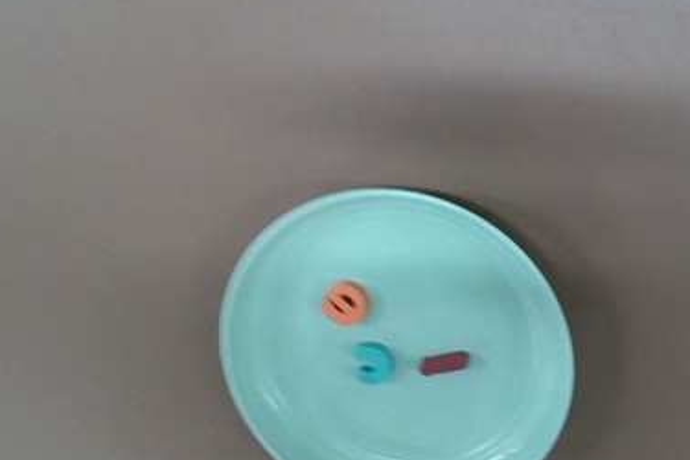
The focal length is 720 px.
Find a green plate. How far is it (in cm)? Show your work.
Pixel: (416, 444)
Edge pixels: (221, 353), (571, 353)
Size in pixels = 571 - 221 = 350 px
Actual size: about 19.6 cm
Depth = focal length * actual size / size in pixels = 720 * 19.6 / 350 = 40.3 cm
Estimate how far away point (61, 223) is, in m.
0.439
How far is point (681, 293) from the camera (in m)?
0.375
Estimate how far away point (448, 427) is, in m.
0.417
